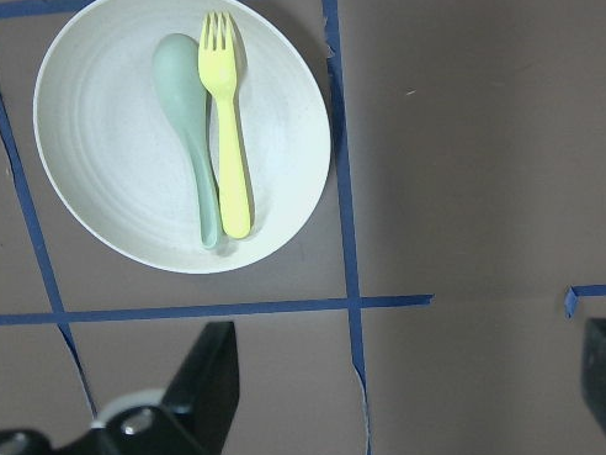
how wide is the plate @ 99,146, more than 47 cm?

No

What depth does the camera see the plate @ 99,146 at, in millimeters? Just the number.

406

